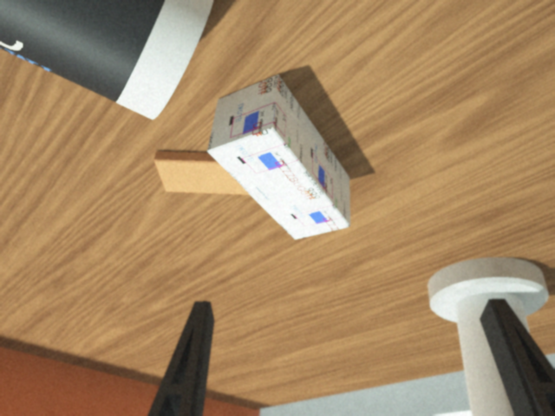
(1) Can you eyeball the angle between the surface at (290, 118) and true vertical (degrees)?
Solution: 0
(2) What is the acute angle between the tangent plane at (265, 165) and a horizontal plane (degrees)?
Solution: 0
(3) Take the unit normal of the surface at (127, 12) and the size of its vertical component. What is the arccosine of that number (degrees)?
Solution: 45
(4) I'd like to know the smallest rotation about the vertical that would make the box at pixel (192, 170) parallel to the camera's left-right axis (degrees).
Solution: 2
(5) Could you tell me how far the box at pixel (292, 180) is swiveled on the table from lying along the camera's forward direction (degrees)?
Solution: 33
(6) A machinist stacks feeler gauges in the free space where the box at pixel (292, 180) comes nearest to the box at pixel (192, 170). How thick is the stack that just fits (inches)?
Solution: 0.2
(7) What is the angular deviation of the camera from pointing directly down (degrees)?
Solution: 55
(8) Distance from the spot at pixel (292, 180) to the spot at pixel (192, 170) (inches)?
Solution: 3.0
